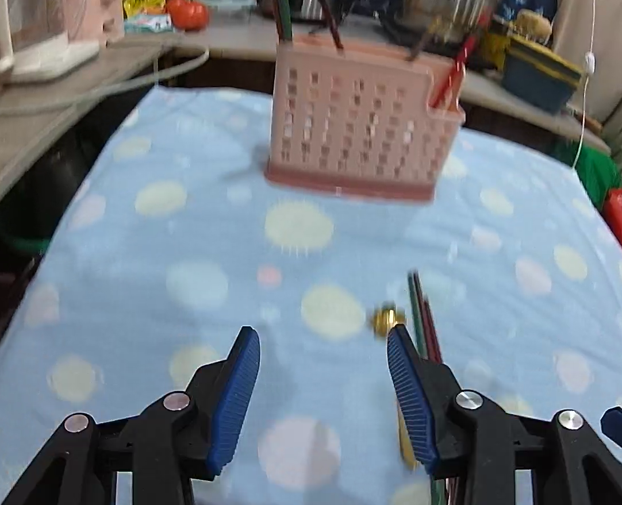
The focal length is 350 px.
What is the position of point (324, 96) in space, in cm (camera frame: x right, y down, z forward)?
(1.1, -13.5, 28.7)

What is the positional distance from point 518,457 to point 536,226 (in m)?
0.394

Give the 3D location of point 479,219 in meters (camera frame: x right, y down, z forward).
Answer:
(0.188, -0.036, 0.362)

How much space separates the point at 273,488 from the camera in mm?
169

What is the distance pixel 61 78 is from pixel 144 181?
0.270 m

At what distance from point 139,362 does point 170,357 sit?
22 mm

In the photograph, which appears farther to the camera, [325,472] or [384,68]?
[384,68]

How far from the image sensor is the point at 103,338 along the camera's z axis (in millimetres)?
216

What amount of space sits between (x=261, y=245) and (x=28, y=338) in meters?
0.212

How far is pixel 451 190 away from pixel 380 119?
14.7cm

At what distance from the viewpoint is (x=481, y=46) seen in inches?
33.70

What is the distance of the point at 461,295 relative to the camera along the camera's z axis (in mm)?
284

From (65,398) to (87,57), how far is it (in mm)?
507

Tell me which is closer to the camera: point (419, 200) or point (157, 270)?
point (157, 270)

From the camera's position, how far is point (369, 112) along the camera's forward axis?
29.5cm

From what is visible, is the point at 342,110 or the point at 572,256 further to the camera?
the point at 572,256

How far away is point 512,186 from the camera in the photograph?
1.403 ft

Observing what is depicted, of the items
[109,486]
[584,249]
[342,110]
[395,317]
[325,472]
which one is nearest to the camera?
[109,486]

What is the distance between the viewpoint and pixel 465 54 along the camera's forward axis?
11.73 inches

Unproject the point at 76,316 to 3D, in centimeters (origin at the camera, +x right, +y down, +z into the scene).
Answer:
(-17.7, 4.9, 22.2)

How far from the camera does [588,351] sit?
25.0 cm

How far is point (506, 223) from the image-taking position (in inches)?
14.34

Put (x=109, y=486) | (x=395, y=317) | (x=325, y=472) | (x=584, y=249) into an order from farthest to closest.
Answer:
(x=584, y=249), (x=395, y=317), (x=325, y=472), (x=109, y=486)
